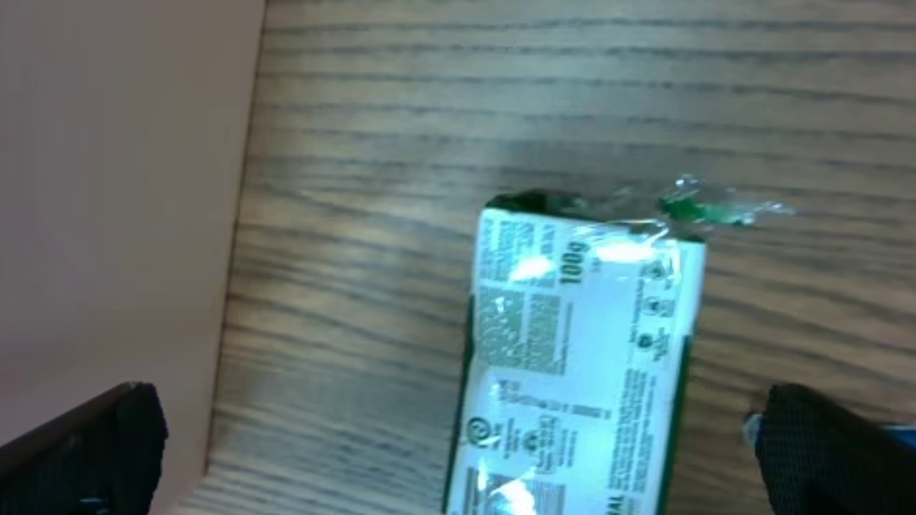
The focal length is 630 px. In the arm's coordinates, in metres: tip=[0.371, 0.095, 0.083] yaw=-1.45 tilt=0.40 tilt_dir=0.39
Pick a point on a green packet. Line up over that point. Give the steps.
Green packet: pixel (587, 272)
Going straight down, the gripper lands at: (481, 316)
Offset right in the picture ≈ 0.026 m
Offset up in the picture ≈ 0.013 m
Picture right, in the arm's axes = (cos(yaw), sin(yaw)) = (cos(-1.45), sin(-1.45)) = (0.121, -0.993)
Picture up, in the arm's axes = (-sin(yaw), cos(yaw)) = (0.993, 0.121)
Move = offset right * picture right + offset up * picture up = 0.026 * (0.121, -0.993) + 0.013 * (0.993, 0.121) = (0.016, -0.024) m
New position = tip + move = (0.371, 0.095) + (0.016, -0.024) = (0.387, 0.071) m
Distance to move = sqrt(0.016^2 + (-0.024)^2) = 0.029 m
Already lined up (within 0.02 m)? 0.029 >= 0.02, so no
